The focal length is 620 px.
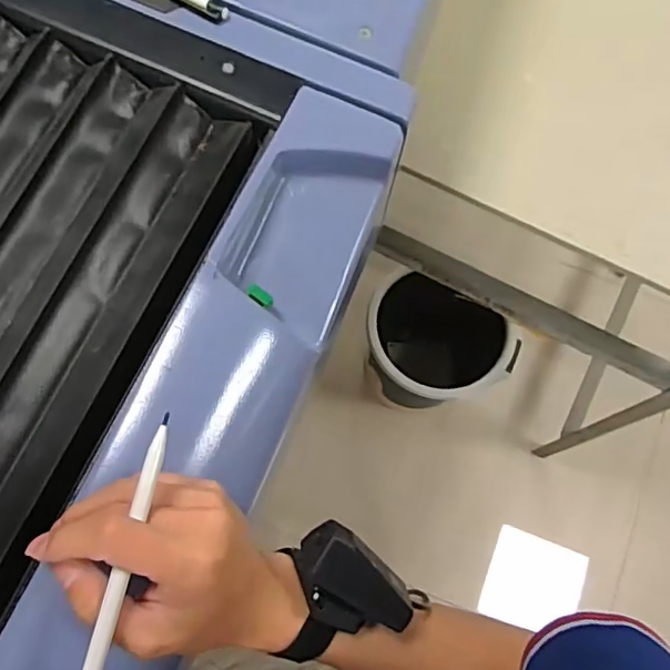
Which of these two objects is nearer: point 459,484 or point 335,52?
point 335,52

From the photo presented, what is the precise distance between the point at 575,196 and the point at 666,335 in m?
0.725

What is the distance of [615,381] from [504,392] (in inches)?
8.17

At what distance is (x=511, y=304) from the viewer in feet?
2.895

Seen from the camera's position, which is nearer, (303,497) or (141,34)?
(141,34)

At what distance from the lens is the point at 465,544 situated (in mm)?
1240

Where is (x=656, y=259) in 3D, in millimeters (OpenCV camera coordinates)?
(323, -74, 660)

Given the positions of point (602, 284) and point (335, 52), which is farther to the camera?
point (602, 284)

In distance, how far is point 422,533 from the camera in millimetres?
1213

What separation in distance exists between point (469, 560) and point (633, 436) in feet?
1.416

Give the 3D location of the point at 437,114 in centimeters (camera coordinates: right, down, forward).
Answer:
(10.8, -23.3, 69.9)

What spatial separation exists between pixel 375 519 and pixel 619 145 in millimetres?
762

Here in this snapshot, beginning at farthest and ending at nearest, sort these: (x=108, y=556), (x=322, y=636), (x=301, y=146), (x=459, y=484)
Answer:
(x=459, y=484) > (x=301, y=146) > (x=322, y=636) > (x=108, y=556)

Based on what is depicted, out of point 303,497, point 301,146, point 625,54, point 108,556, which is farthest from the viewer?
point 303,497

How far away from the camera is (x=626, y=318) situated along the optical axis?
1290mm

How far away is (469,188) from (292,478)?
626 millimetres

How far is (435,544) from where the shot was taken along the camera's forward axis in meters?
1.218

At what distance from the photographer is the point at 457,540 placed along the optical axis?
1.236 metres

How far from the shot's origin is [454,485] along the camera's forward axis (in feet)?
4.102

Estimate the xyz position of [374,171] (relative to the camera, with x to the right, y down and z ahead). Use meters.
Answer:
(0.026, -0.109, 0.431)

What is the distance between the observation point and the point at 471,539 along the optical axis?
49.06 inches

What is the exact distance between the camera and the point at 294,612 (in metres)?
0.336

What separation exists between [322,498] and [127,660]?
0.825 metres
